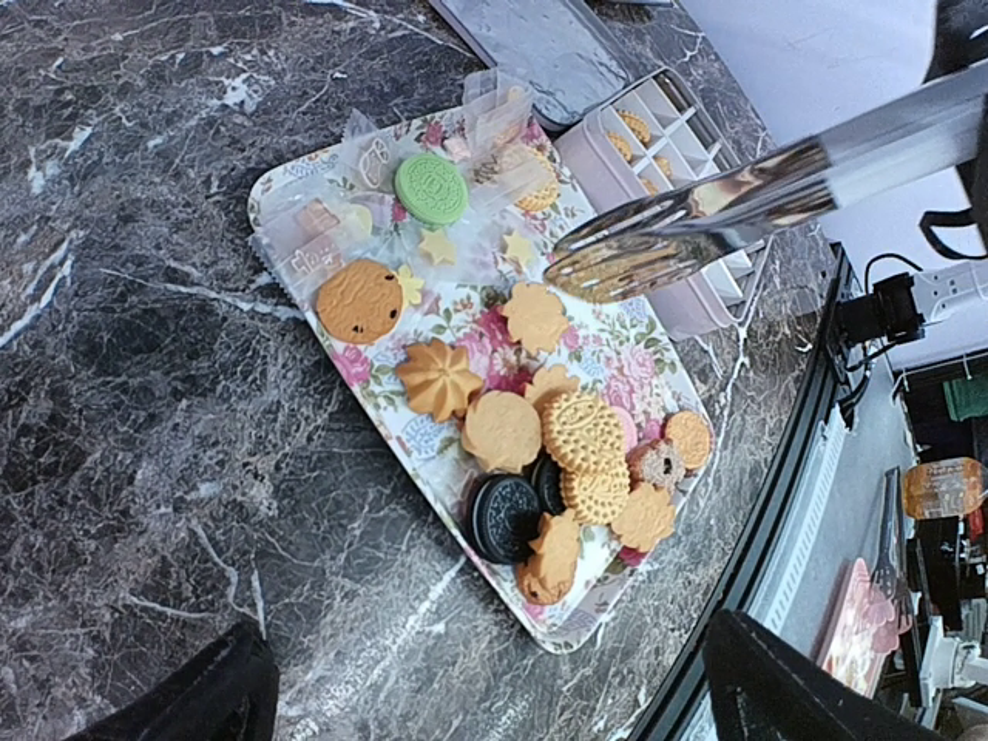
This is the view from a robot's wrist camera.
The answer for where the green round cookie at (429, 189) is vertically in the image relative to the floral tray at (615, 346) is up.
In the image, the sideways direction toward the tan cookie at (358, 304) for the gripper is left.
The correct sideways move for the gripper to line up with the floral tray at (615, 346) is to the right.
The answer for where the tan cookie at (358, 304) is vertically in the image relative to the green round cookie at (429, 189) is down.
